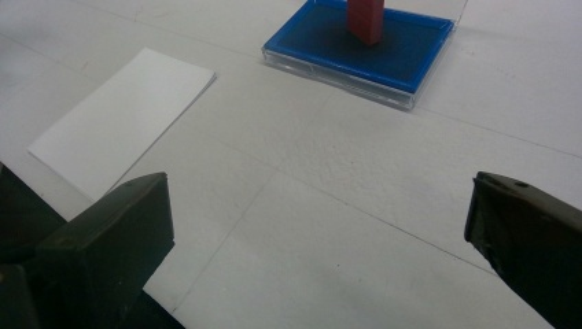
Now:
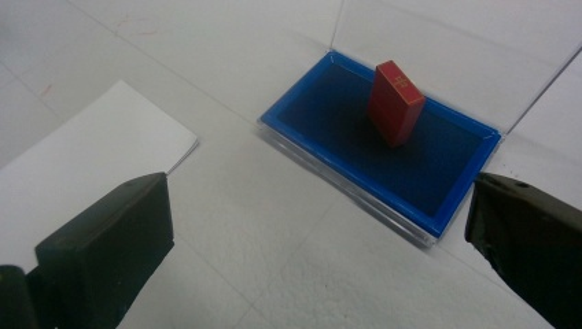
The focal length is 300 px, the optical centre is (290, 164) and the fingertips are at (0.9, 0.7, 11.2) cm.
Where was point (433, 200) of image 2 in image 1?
[407, 71]
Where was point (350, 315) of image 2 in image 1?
[356, 161]
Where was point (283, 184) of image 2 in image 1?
[289, 91]
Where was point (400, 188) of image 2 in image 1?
[380, 68]
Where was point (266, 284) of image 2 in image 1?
[286, 154]
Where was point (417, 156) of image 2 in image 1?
[390, 48]
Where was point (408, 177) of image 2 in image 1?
[385, 61]
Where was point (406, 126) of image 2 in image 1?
[376, 23]
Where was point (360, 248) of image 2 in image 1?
[356, 119]
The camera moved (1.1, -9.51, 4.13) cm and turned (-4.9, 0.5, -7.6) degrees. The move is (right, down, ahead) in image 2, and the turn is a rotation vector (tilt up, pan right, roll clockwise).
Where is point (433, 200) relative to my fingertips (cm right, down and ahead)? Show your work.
Match in image 1: (407, 71)
Lens distortion: small
Corrected for the turn = (407, 71) rotated by (4.9, -0.5, 7.6) degrees = (421, 59)
Shift in y = 59 - 200 = -141 px
Pixels from centre = 59 - 164 = -105 px
Depth = (focal length * move down - pixels from centre * move ahead) / shift = (300 * (-9.51) - (-105) * 4.13) / (-141) = (-2853 - (-433.65)) / (-141) = -2419.35 / (-141) = 17.2 cm
Right of the camera = (x - centre x) * depth / focal length = (433 - 290) * 17.2 / 300 = 8.2 cm
Down from the camera = (y - centre y) * depth / focal length = (200 - 164) * 17.2 / 300 = 2.1 cm
Offset = (right, down, depth) - fingertips = (8.2, 2.1, 17.2) - (0.9, 0.7, 11.2) = (7.3, 1.4, 6.0) cm
Between the fingers? no
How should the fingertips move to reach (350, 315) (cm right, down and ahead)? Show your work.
Match in image 1: (356, 161)
Lens distortion: small
Corrected for the turn = (356, 161) rotated by (4.9, -0.5, 7.6) degrees = (355, 144)
Shift in y = 144 - 315 = -171 px
Pixels from centre = 144 - 164 = -20 px
Depth = (focal length * move down - pixels from centre * move ahead) / shift = (300 * (-9.51) - (-20) * 4.13) / (-171) = (-2853 - (-82.6)) / (-171) = -2770.4 / (-171) = 16.2 cm
Right of the camera: about 3.3 cm
Down from the camera: about 8.3 cm
Offset = (right, down, depth) - fingertips = (3.3, 8.3, 16.2) - (0.9, 0.7, 11.2) = (2.4, 7.6, 5.0) cm
Between the fingers? no
